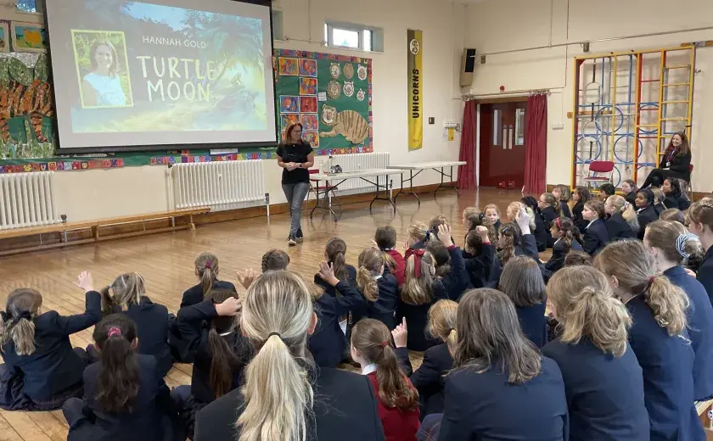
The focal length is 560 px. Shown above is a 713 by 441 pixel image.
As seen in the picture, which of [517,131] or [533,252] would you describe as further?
[517,131]

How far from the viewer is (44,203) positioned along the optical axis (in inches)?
266

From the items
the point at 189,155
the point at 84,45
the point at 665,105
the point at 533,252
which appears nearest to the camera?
the point at 533,252

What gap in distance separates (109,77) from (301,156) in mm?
2711

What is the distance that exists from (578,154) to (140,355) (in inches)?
408

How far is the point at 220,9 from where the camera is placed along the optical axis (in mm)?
8164

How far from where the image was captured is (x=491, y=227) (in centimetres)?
470

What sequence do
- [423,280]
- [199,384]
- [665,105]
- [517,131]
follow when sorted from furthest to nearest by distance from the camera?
[517,131], [665,105], [423,280], [199,384]

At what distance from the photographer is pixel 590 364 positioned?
1.65 m

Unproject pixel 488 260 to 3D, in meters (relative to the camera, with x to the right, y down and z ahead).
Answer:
(0.86, 0.26, 3.69)

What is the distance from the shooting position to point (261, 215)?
9180 millimetres

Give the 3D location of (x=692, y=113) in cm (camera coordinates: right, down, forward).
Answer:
(560, -179, 940)

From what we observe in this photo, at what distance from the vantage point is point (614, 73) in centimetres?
998

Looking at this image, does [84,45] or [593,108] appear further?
[593,108]

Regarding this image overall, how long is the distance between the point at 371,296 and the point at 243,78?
247 inches

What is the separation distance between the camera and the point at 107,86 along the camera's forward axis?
7145 mm

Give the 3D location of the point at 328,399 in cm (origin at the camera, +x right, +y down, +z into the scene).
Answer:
(-6, 38, 119)

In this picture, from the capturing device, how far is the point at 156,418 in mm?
2082

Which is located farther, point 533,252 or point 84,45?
point 84,45

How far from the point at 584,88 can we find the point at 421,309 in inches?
348

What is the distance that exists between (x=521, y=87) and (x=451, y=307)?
10.3 metres

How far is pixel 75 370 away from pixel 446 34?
10.9 meters

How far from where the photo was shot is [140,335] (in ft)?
9.21
